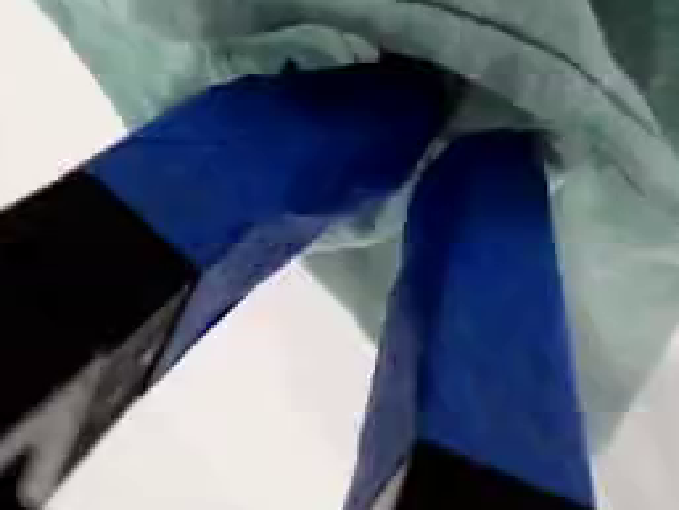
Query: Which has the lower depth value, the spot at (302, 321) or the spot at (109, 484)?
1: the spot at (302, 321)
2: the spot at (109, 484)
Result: 1
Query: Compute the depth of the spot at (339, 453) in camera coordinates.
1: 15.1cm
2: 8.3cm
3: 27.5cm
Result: 3
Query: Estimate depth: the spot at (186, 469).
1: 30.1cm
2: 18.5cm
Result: 1
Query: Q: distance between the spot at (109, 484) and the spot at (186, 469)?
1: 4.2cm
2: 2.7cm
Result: 2
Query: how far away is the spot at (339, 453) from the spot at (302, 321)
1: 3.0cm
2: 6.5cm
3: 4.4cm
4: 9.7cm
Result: 1
